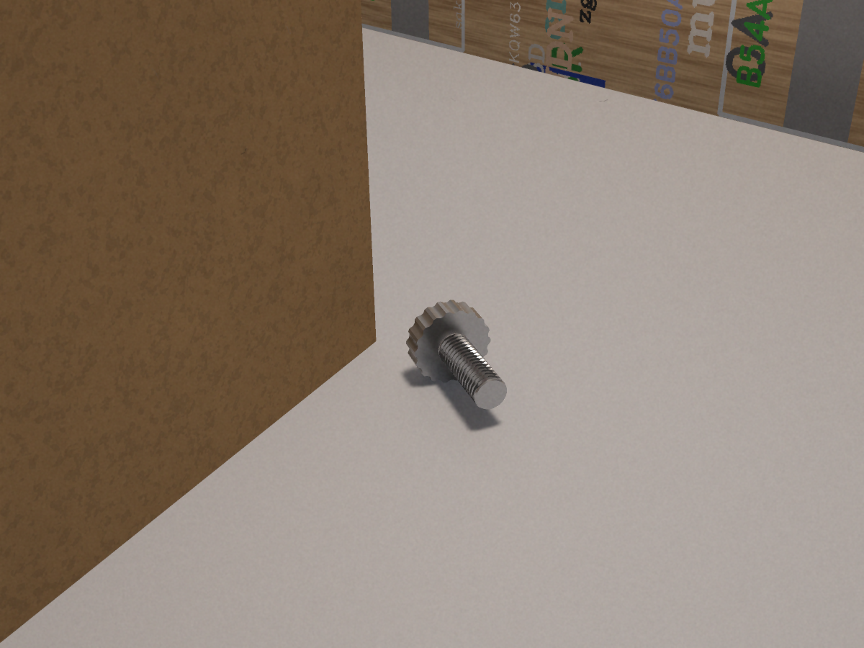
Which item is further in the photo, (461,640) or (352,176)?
(352,176)

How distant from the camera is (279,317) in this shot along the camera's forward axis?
288mm

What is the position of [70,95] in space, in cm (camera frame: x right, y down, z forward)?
(-7.1, -4.5, 20.8)

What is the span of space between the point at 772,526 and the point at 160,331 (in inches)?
6.07

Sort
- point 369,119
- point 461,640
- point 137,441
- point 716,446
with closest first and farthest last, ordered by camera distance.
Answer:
point 461,640, point 137,441, point 716,446, point 369,119

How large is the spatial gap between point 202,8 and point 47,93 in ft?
0.149

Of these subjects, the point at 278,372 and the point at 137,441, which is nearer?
the point at 137,441

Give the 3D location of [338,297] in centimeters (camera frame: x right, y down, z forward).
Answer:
(-2.7, -0.8, 31.1)

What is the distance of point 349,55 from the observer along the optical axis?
28.5cm

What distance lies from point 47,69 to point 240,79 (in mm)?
56

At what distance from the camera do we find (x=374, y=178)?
1.481 feet

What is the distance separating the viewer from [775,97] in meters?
0.553

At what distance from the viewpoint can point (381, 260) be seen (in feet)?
1.265

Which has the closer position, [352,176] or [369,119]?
[352,176]

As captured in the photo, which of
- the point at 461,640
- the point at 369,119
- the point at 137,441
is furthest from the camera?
the point at 369,119

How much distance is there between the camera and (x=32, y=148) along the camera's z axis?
0.669 ft

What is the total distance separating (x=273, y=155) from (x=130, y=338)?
6.0cm

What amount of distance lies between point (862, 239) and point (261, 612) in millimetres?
271

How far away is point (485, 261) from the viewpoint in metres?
0.384

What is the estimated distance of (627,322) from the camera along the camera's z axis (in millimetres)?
345

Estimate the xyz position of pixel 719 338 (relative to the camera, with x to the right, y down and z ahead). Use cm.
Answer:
(9.1, 0.5, 33.5)

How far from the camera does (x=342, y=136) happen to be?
292 millimetres

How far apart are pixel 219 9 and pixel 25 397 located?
0.311 ft
